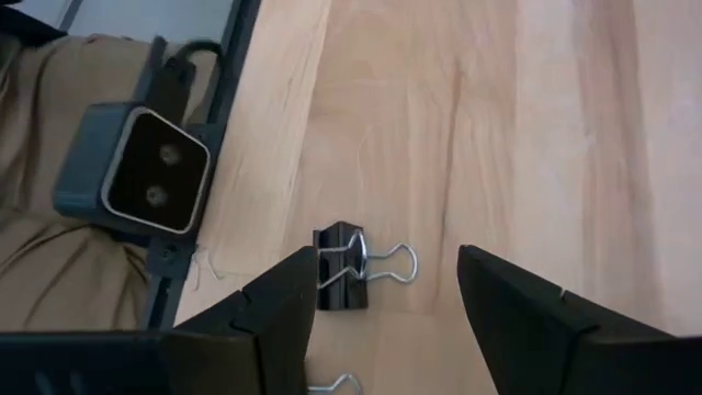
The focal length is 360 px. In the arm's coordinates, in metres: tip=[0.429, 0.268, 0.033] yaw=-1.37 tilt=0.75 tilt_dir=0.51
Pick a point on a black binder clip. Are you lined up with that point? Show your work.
Black binder clip: at (342, 270)
Going straight down, the gripper lands at: (401, 273)
Error right in the picture ≈ -0.021 m
Error up in the picture ≈ 0.000 m
Picture right, in the arm's axes = (cos(yaw), sin(yaw)) = (cos(-1.37), sin(-1.37)) = (0.199, -0.980)
Picture up, in the arm's axes = (-sin(yaw), cos(yaw)) = (0.980, 0.199)
Move = error right × picture right + error up × picture up = -0.021 × (0.199, -0.980) + 0.000 × (0.980, 0.199) = (-0.004, 0.021) m
Target = tip + move = (0.429, 0.268) + (-0.004, 0.021) = (0.425, 0.289) m
Distance to move = √((-0.004)² + 0.021²) = 0.021 m
Lined up (within 0.02 m)? 0.021 ≥ 0.02, so no
